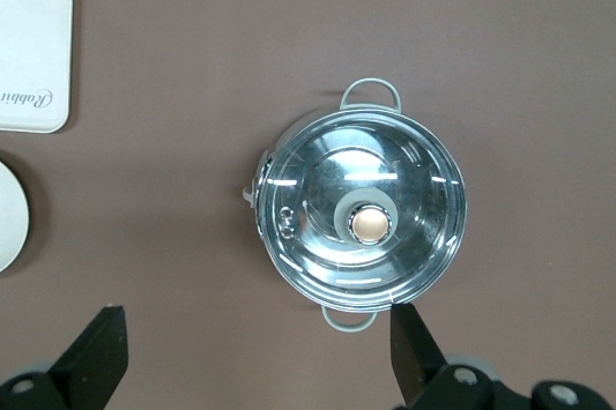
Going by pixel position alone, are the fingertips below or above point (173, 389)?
above
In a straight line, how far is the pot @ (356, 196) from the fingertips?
337 mm
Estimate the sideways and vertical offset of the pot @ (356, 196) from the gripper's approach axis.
88 mm to the right, 30 mm down
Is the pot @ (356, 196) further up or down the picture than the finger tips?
up
